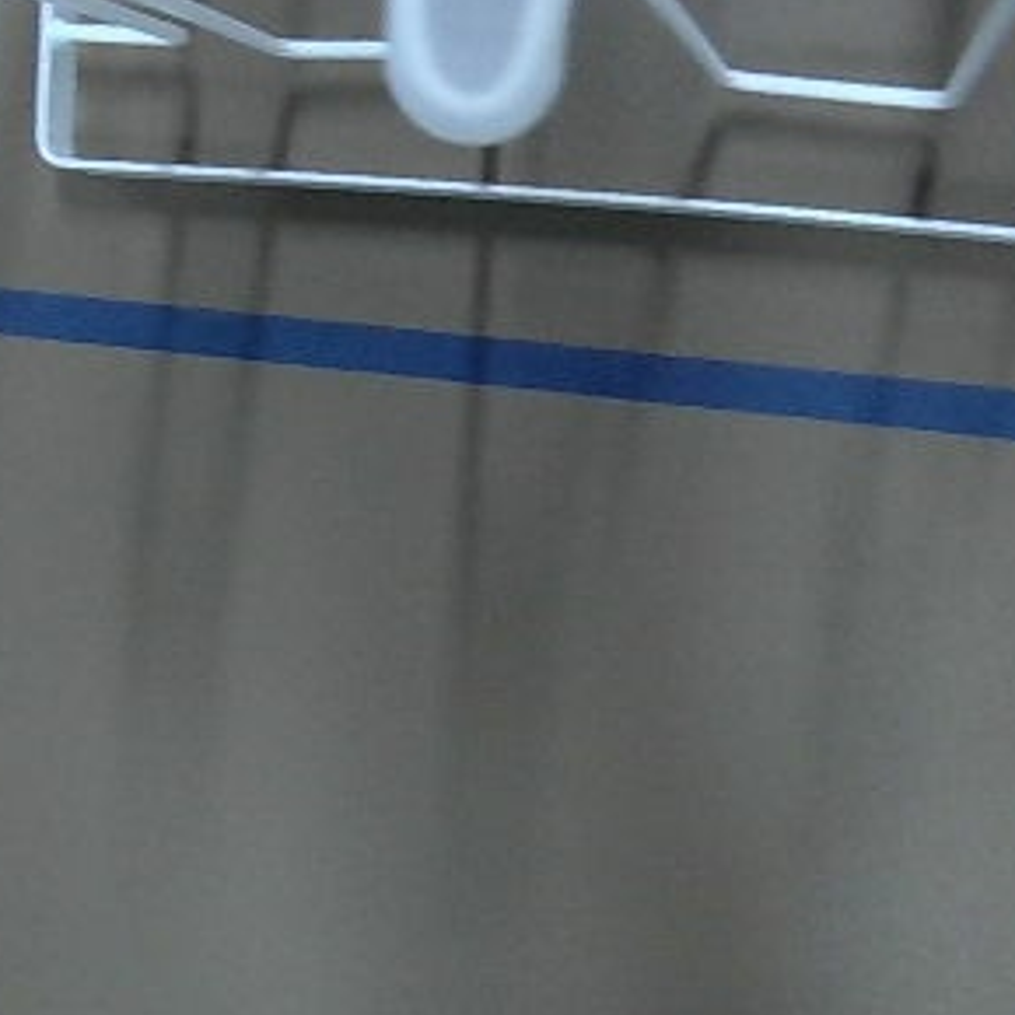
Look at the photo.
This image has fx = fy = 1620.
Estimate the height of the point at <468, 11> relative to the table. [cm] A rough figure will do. Its height is 16 cm.
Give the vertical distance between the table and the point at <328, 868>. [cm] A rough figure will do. It's 0 cm up.
